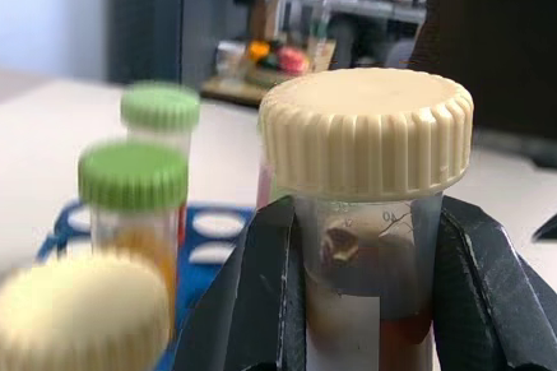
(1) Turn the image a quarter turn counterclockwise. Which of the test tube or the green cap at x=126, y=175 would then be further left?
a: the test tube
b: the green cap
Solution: b
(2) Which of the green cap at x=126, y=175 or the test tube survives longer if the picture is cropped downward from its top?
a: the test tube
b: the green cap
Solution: a
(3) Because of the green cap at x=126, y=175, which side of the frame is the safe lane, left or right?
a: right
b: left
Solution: a
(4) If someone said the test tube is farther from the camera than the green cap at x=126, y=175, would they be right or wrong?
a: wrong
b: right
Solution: a
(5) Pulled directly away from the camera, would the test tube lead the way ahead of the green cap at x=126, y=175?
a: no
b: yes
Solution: a
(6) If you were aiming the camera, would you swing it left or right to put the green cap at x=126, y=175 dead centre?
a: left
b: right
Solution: a
